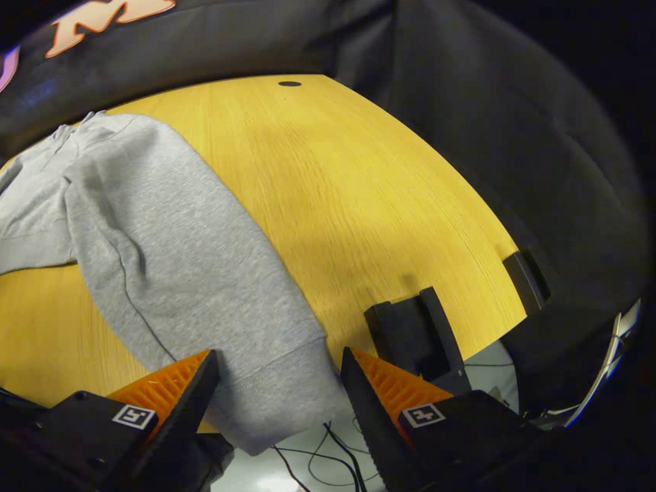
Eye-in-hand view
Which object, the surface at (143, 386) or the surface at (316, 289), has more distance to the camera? The surface at (316, 289).
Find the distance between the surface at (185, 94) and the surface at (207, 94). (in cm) 7.8 centimeters.
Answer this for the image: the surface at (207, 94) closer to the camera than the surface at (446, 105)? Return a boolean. True
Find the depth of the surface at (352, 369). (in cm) 12.4 centimeters.
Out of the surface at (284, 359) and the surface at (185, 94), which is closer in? The surface at (284, 359).
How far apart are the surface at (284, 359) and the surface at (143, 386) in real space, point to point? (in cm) 8.5 centimeters.
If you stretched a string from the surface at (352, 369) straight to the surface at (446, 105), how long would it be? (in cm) 75.2 centimeters.
